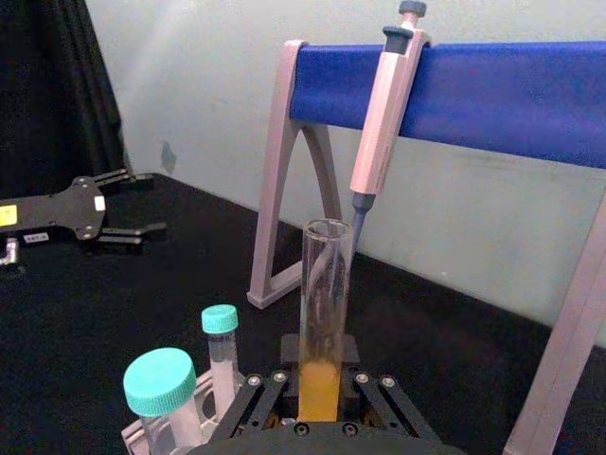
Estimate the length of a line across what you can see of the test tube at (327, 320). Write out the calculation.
True size ≈ 1.6 cm
Opposite edges: (300, 319), (345, 321)
Apparent size = √((345 − 300)² + (321 − 319)²) = 45 px
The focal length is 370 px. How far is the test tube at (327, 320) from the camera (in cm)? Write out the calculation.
Distance from the camera = focal length × true size ÷ apparent size = 370 × 1.6 ÷ 45 = 13.2 cm
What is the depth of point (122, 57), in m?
0.80
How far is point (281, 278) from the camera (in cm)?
45.6
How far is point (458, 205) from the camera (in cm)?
40.9
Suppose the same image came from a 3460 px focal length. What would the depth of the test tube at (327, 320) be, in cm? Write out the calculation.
Distance from the camera = focal length × true size ÷ apparent size = 3460 × 1.6 ÷ 45 = 123.0 cm
